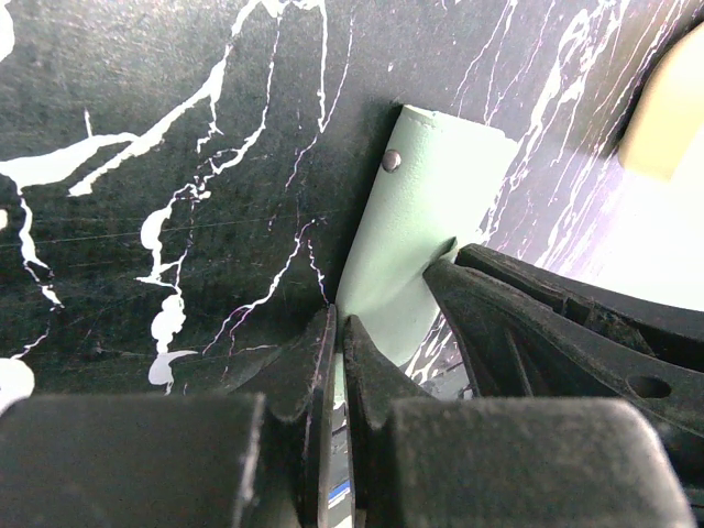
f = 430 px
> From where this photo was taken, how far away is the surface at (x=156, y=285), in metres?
The distance from the camera to the surface at (x=156, y=285) is 0.098 metres.
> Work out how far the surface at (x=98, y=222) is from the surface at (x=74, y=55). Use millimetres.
Taking depth into account, the surface at (x=98, y=222) and the surface at (x=74, y=55) are 29 millimetres apart.
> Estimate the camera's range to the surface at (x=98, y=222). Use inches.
Measured from the camera, the surface at (x=98, y=222) is 3.2 inches away.
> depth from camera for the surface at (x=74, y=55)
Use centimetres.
The depth of the surface at (x=74, y=55) is 6.5 centimetres.
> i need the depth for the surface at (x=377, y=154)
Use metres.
The distance from the camera to the surface at (x=377, y=154) is 0.129 metres.
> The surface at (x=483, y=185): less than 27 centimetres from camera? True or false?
true
